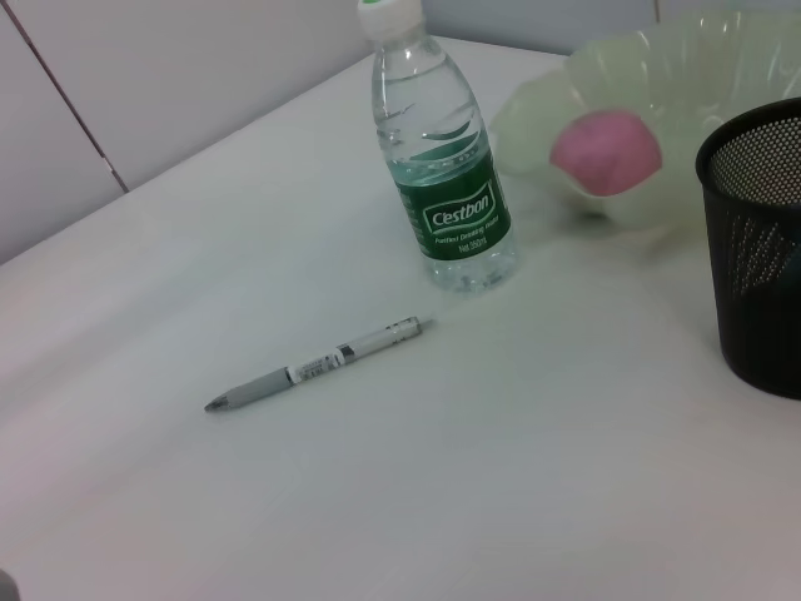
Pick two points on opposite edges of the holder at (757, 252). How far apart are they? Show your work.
Real size ~ 12.1 cm
Edges: (748, 112), (748, 383)
Apparent size = 383 - 112 = 271 px
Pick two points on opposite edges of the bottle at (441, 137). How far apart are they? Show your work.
Real size ~ 6.0 cm
Edges: (383, 157), (484, 123)
Apparent size = sqrt((484 - 383)**2 + (157 - 123)**2) = 107 px
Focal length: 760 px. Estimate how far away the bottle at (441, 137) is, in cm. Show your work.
Depth = focal length * real size / apparent size = 760 * 6.0 / 107 = 42.6 cm
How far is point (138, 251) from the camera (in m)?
0.683
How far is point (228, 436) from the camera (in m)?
0.443
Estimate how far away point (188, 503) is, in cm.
41.0
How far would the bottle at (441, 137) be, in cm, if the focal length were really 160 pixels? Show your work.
Depth = focal length * real size / apparent size = 160 * 6.0 / 107 = 9.0 cm
